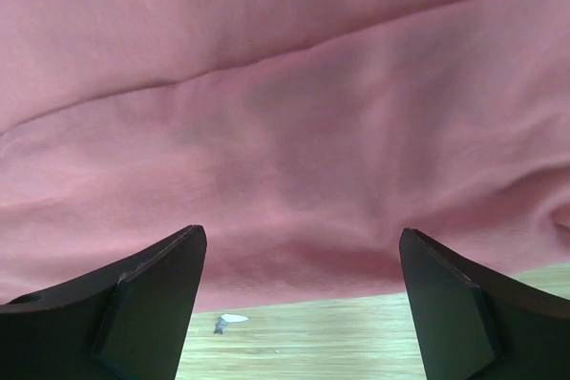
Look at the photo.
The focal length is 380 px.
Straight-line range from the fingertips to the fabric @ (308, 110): 5 centimeters.
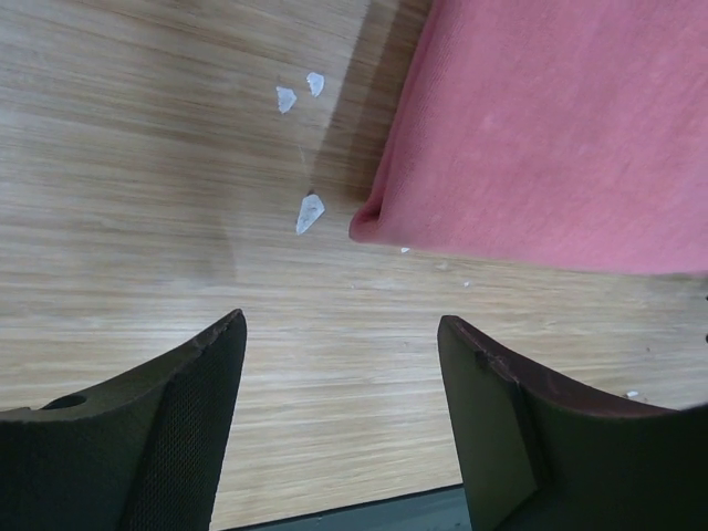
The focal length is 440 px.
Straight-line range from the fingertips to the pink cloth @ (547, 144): 9 centimeters.
